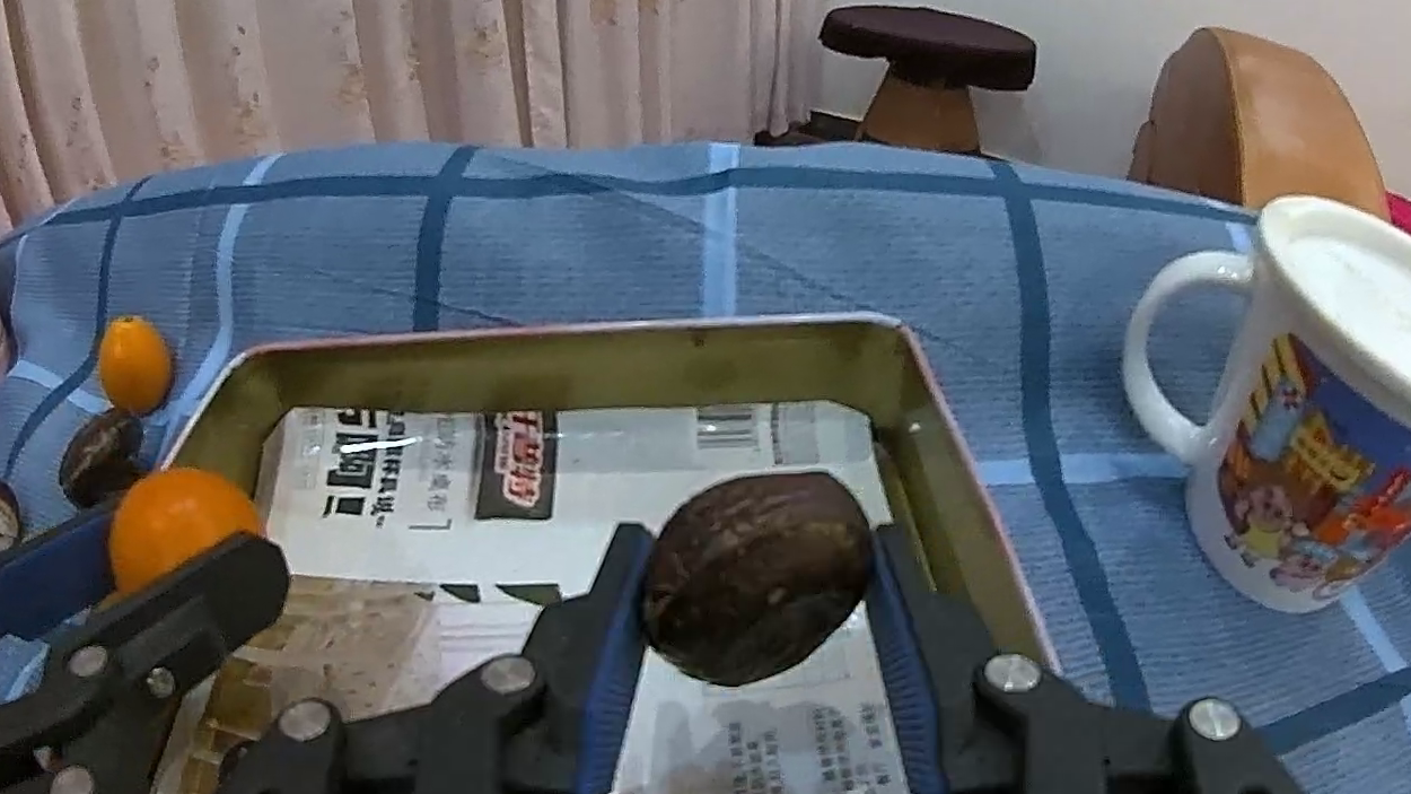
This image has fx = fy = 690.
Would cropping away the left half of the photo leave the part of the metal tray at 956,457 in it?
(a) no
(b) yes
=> (b)
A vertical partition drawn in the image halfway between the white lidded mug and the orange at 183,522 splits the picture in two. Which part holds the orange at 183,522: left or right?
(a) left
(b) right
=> (a)
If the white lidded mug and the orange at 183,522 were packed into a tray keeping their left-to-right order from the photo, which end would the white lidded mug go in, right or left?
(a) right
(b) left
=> (a)
